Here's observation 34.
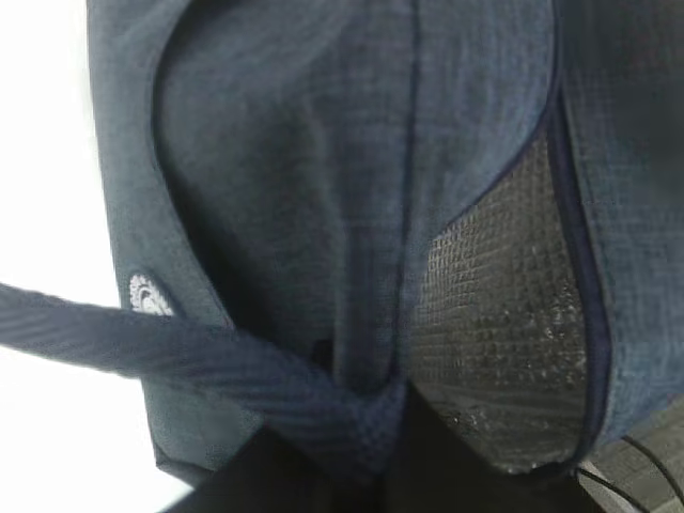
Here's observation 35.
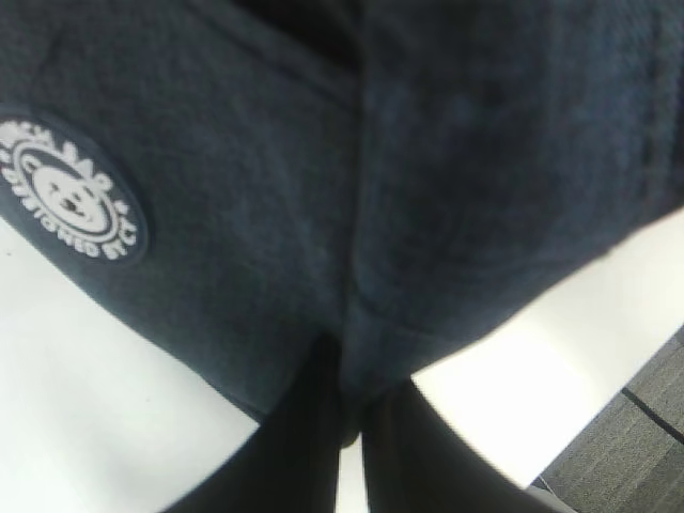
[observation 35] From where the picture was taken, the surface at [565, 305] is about 23.0 cm away.
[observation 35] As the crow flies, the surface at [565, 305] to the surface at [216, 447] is 15.5 cm.
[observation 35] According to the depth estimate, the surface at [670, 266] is 24.5 cm from the camera.
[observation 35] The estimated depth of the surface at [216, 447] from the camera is 18.9 cm.
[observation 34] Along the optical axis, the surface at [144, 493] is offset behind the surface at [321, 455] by 21.3 cm.
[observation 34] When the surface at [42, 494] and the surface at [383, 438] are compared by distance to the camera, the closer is the surface at [383, 438].
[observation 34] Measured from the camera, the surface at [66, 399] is 27.9 cm away.
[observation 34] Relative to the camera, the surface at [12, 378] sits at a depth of 27.4 cm.
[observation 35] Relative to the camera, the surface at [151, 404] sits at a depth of 18.9 cm.
